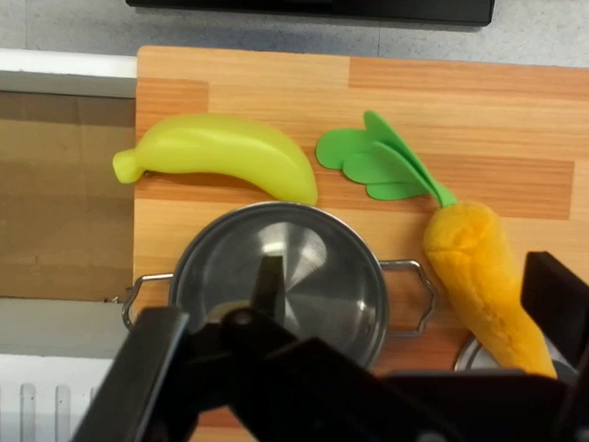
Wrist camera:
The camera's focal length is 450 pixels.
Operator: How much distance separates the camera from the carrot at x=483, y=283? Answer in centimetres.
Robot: 19.3 cm
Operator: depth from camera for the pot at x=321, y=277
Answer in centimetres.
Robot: 21.4 cm
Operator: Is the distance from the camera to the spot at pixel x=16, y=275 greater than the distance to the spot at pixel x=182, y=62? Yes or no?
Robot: yes
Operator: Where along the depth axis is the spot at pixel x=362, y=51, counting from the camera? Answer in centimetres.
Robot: 79.8 cm
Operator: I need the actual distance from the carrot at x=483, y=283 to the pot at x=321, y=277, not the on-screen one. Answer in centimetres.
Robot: 7.4 cm
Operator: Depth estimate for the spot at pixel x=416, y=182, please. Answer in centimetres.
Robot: 23.2 cm
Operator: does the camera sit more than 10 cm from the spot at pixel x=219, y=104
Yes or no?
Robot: yes
